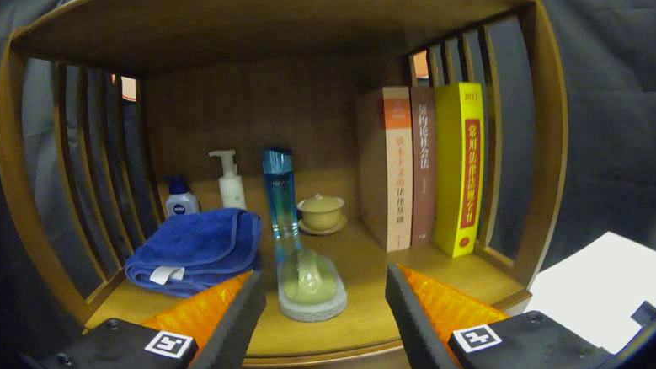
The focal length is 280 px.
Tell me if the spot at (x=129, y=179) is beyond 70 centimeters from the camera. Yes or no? no
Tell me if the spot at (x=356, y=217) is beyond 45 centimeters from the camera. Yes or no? yes
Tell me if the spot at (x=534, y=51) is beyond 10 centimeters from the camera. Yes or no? yes
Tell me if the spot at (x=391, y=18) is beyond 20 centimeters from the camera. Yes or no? yes
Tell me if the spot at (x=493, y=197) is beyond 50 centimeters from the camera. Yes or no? no
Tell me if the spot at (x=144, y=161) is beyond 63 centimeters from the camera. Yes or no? no
